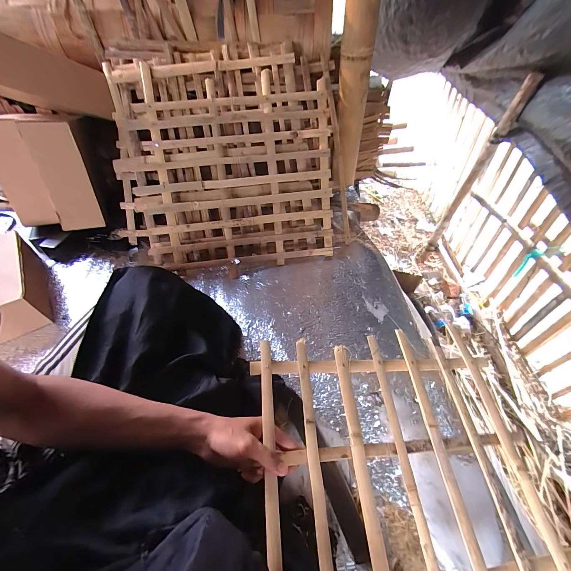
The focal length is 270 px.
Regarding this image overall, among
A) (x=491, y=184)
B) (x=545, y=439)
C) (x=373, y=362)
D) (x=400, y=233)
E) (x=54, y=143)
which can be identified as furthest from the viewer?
(x=400, y=233)

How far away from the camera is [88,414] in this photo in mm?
355

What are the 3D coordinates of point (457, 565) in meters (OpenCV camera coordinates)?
(0.241, 0.391, 0.381)

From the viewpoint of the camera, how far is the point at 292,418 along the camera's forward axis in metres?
0.537

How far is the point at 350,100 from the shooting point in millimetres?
694

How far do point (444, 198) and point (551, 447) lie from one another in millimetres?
1499

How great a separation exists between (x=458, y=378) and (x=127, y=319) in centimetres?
124.6

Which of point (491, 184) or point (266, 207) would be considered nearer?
point (266, 207)

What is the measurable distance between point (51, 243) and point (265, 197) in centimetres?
59.4

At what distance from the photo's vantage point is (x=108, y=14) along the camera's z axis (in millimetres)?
675

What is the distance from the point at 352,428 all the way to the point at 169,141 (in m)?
0.749

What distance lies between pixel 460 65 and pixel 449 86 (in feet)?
1.167

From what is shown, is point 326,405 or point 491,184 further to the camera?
point 491,184

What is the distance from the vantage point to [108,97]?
69.1cm

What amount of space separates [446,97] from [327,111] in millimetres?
1631

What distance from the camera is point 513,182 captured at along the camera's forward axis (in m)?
1.219

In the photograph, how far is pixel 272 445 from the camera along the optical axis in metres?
0.391

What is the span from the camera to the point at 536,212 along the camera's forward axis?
1095 mm

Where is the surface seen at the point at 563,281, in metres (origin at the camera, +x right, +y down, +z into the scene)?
(1.003, -0.014, 0.985)

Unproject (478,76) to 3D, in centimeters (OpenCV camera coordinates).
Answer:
(92.5, -100.1, 130.5)

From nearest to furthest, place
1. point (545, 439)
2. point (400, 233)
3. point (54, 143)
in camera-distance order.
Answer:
point (54, 143) < point (545, 439) < point (400, 233)

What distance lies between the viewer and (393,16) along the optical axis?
1218 millimetres

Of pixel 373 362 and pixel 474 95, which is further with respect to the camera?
pixel 474 95
